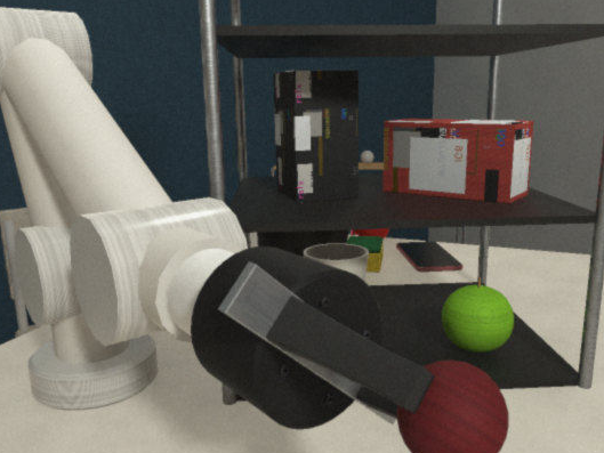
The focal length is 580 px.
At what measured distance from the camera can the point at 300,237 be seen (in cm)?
97.0

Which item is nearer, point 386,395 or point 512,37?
point 386,395

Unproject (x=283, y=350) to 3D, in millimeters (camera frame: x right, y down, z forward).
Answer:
(-8, 52, 241)

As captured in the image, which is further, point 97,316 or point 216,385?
point 216,385

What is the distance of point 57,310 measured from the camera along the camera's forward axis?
492 millimetres

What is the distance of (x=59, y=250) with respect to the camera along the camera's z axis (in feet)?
1.606

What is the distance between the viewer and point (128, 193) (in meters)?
0.408

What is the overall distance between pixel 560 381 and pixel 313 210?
0.918 feet

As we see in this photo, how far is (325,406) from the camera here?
0.884 ft

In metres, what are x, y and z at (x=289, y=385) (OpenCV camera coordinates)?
(-0.006, 0.070, 0.253)

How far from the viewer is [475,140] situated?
1.823 ft

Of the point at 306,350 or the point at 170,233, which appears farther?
the point at 170,233

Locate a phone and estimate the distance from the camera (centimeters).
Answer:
(428, 257), 92.8 centimeters

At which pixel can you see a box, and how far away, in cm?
(316, 134), 56.5 cm

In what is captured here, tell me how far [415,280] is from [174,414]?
1.473ft

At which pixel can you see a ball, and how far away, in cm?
(456, 420), 18.8 cm

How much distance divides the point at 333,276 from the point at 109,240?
162 mm

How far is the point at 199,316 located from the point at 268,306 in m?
0.062

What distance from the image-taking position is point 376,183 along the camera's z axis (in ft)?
2.265

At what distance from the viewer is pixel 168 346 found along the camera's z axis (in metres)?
0.637
